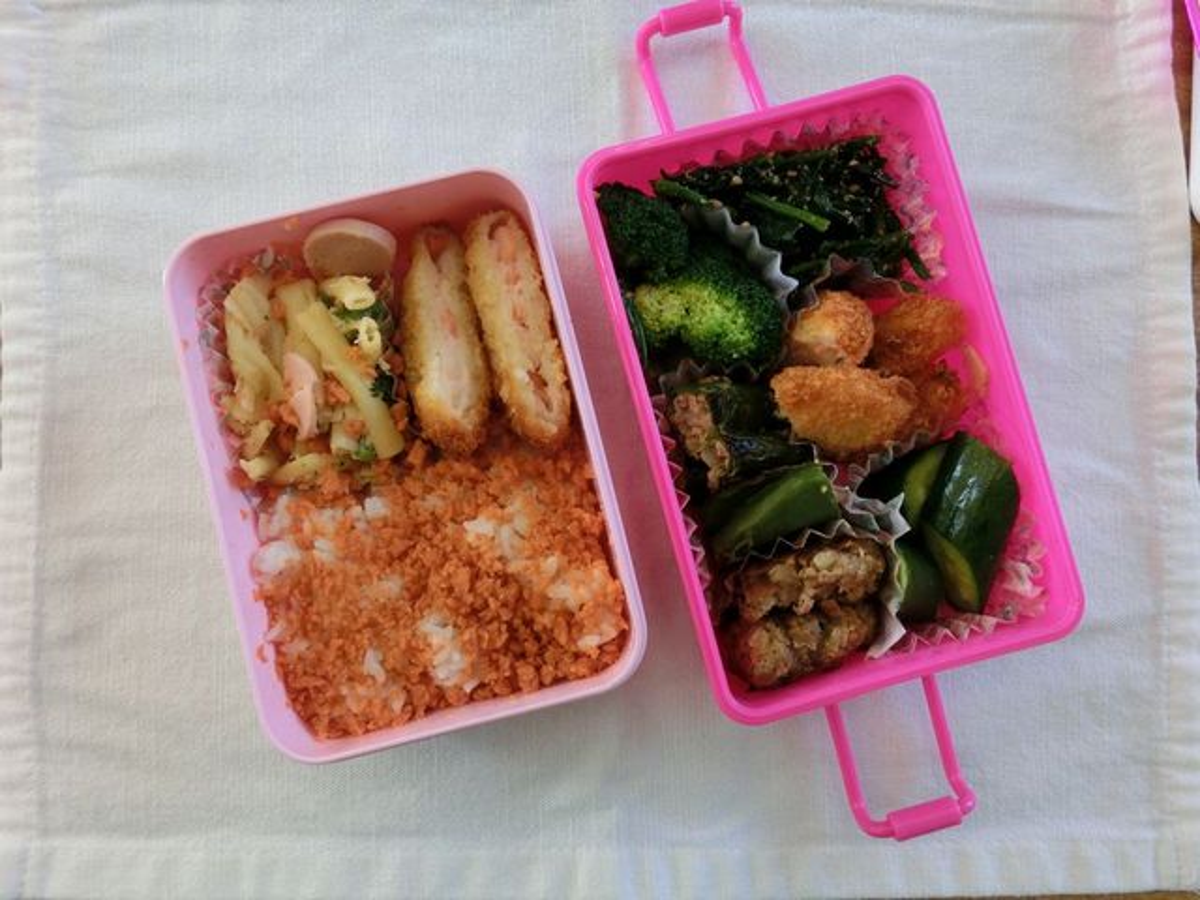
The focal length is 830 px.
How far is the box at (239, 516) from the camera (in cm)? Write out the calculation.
Edge pixels: (342, 202), (466, 729)
Real size ~ 18.4 cm
Size in the image = sqrt((466 - 342)**2 + (729 - 202)**2) = 541 px
Depth = focal length * real size / size in the image = 830 * 18.4 / 541 = 28.2 cm
